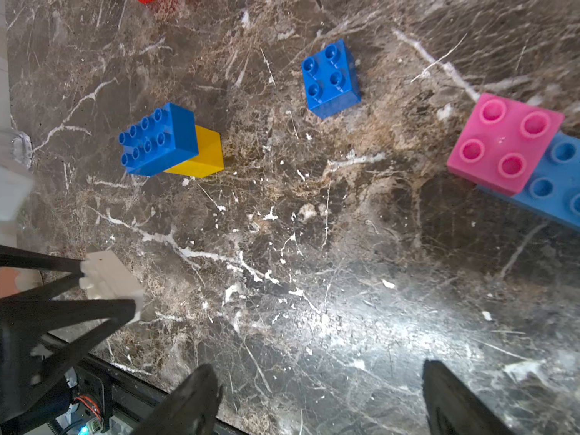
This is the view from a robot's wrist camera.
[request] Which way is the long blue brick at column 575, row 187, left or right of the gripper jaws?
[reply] Right for the long blue brick at column 575, row 187.
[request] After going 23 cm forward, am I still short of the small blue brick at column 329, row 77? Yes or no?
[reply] No.
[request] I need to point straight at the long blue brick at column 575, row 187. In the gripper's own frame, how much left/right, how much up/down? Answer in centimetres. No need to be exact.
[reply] It's 11 cm right and 5 cm up.
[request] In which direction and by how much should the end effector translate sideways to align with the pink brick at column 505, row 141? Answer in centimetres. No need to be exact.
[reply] That's 8 cm right.
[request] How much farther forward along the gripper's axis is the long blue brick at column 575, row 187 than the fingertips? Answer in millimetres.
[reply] About 48 mm, forward only.
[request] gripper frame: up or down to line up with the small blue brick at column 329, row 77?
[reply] You'd move up.
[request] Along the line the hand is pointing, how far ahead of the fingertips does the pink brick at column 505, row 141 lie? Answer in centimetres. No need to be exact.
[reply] Around 5 cm forward.
